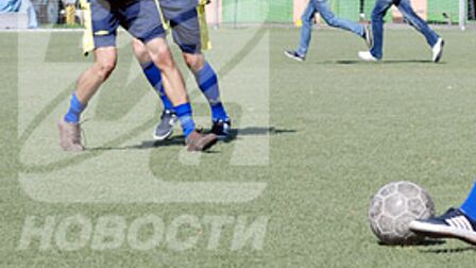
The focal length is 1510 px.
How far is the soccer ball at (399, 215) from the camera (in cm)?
679.3
